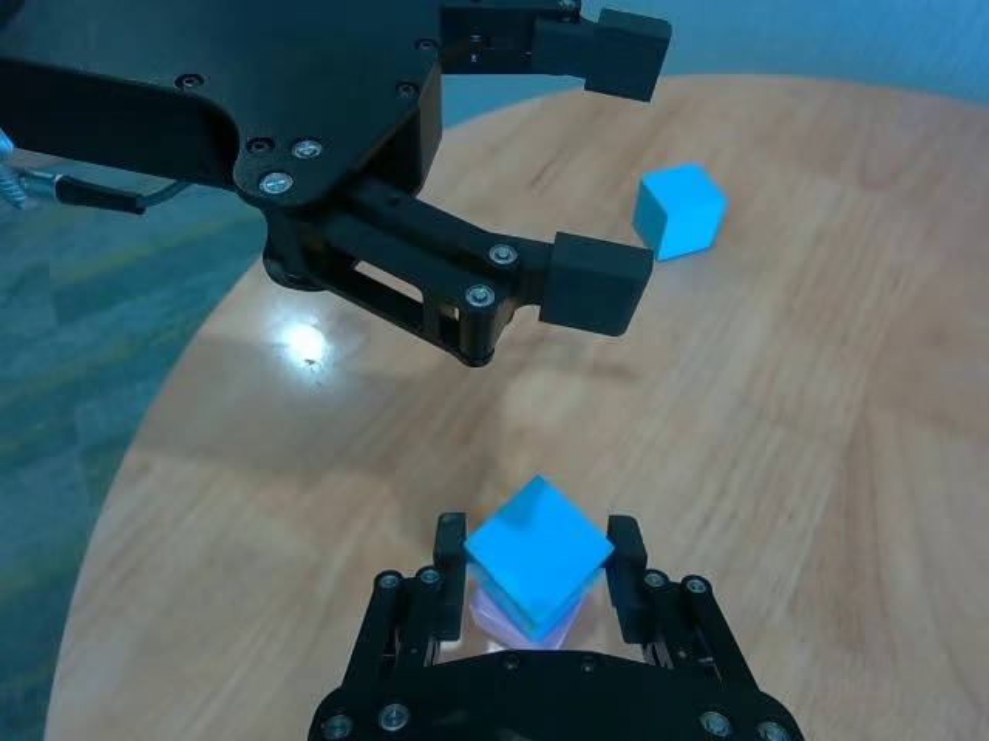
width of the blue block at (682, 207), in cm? 4 centimetres.
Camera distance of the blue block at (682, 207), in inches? 11 inches.
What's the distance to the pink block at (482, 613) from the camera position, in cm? 20 centimetres.
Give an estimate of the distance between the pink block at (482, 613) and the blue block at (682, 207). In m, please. 0.20 metres.
